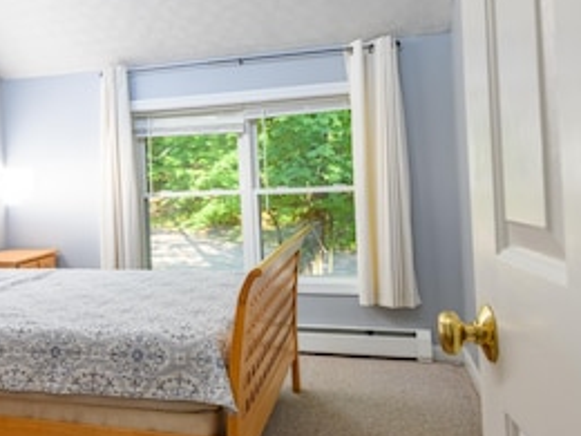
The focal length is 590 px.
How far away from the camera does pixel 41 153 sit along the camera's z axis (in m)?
4.36

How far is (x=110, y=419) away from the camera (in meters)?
1.97

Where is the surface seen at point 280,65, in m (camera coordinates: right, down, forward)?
(-0.11, -1.10, 4.29)

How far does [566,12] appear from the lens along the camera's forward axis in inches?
23.9

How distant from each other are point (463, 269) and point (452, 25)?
1507 millimetres

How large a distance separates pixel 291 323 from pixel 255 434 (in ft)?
3.81

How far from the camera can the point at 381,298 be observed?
4.20 m

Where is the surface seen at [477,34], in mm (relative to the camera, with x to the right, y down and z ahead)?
(242, -256, 891)

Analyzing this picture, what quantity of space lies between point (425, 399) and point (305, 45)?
2.35 meters

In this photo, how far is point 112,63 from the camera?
420 cm

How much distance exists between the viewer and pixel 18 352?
6.45ft

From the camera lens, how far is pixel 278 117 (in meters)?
4.43

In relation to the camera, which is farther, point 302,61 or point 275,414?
point 302,61

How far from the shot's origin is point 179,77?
171 inches

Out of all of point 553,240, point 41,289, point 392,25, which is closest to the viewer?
point 553,240

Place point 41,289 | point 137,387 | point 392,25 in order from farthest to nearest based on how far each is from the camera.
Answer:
1. point 392,25
2. point 41,289
3. point 137,387

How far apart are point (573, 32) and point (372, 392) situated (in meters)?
3.15

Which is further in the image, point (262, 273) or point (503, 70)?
point (262, 273)

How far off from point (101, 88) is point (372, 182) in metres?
2.05

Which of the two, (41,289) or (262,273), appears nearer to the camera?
(262,273)

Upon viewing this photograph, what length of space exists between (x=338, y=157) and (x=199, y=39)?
1.31 meters

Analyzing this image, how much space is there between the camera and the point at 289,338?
3.30 m

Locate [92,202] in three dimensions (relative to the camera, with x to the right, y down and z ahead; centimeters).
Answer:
(-155, -12, 438)
